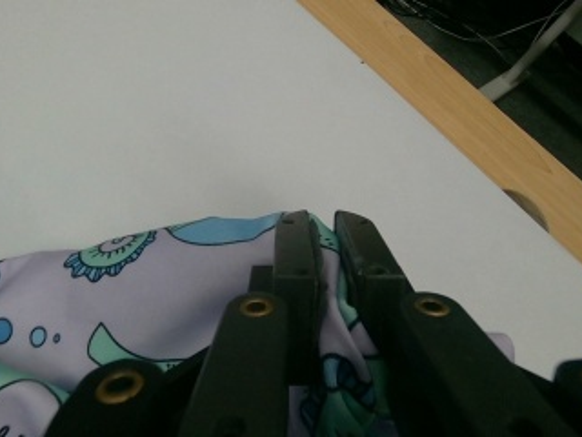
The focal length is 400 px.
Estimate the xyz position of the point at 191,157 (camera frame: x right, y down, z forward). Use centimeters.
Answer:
(-5.2, -3.2, 20.8)

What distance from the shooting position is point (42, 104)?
0.200 meters

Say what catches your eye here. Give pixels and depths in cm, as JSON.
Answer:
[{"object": "cloth", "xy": [130, 294], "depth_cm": 11.8}]

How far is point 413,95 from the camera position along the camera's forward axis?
0.304 m

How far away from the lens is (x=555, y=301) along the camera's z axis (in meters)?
0.225

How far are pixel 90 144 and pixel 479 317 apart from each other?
0.716 feet

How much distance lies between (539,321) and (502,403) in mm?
202

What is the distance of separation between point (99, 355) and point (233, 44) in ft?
0.690

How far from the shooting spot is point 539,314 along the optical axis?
0.219 metres

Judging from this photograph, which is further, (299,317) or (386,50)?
(386,50)

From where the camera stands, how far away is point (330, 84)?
259mm

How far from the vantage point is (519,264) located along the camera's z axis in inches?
9.08

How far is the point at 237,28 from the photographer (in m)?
0.262

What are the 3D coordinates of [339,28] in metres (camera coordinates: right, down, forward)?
(0.039, -0.153, 0.317)

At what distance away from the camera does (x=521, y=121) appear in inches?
54.16

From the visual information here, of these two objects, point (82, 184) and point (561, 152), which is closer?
point (82, 184)

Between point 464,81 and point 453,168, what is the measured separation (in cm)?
12.1

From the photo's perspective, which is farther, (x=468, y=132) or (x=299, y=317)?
(x=468, y=132)
